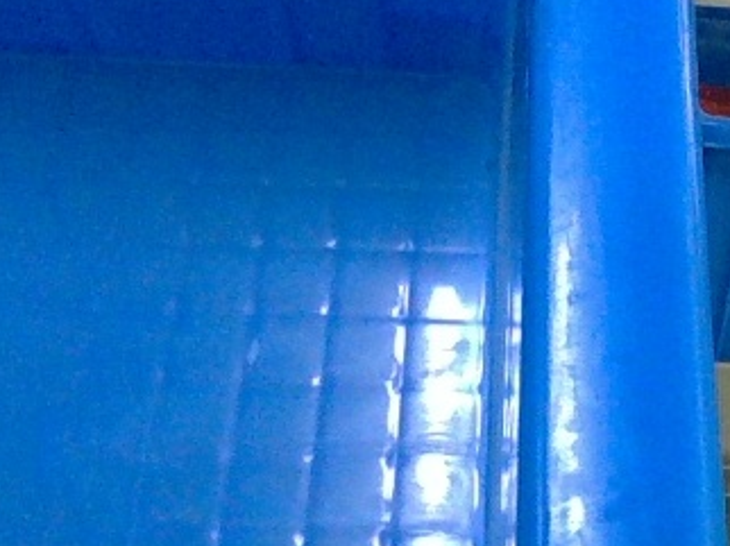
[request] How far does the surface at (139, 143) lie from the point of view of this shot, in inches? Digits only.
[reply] 11.6
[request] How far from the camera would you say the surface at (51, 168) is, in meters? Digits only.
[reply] 0.293
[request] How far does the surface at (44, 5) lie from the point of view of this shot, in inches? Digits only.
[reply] 12.2
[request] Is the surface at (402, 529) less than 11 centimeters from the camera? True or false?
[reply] false
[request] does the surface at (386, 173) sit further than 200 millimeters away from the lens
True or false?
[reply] true
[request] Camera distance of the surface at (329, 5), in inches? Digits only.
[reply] 11.5
